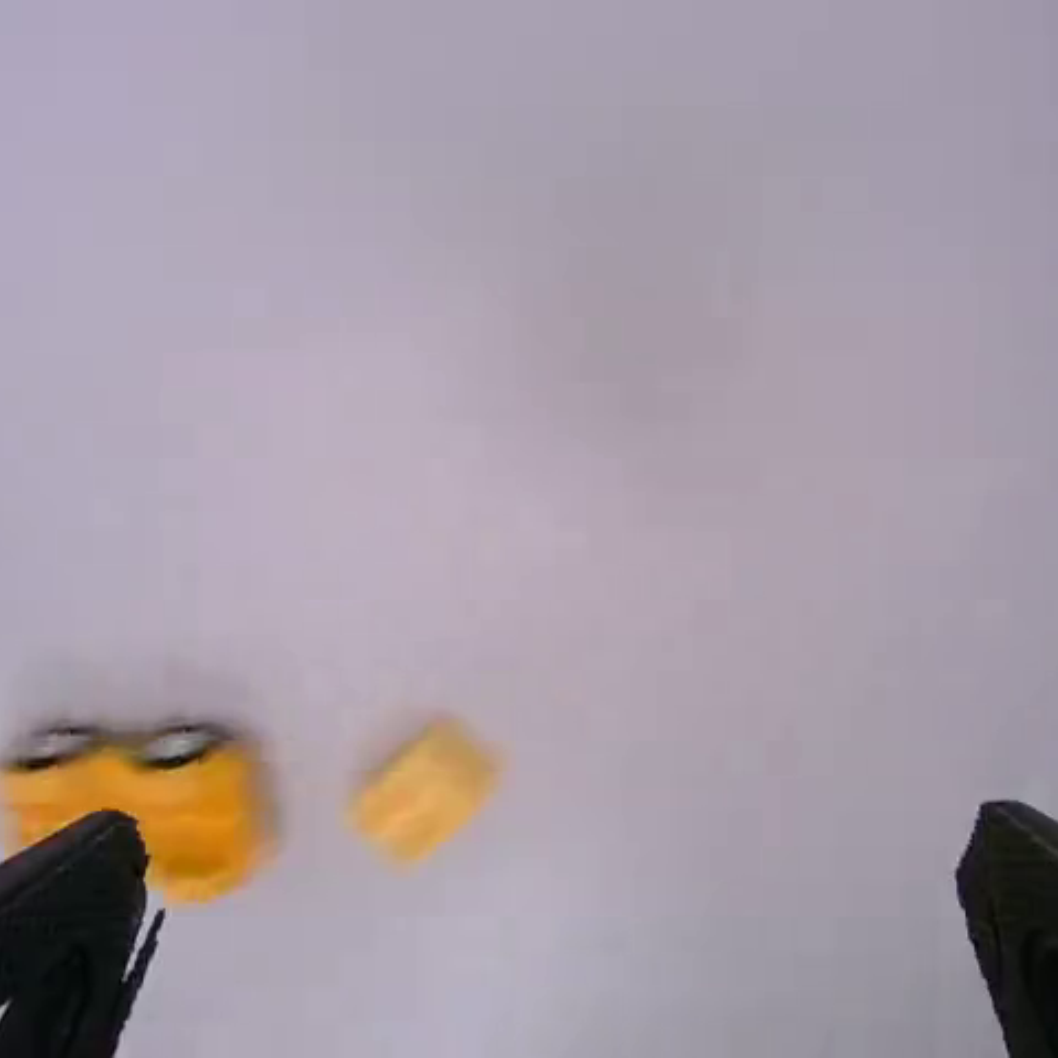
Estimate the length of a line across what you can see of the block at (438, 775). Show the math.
True size: about 5.4 cm
Opposite edges: (371, 843), (477, 737)
Size in the image = sqrt((477 - 371)^2 + (843 - 737)^2) = 150 px
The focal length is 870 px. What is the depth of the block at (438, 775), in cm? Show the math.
Distance = focal length * true size / size in the image = 870 * 5.4 / 150 = 31.3 cm
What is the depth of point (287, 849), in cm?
34.3
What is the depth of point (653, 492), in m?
0.288
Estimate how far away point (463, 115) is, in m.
0.255
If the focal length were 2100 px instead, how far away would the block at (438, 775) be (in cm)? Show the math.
Distance = focal length * true size / size in the image = 2100 * 5.4 / 150 = 75.6 cm
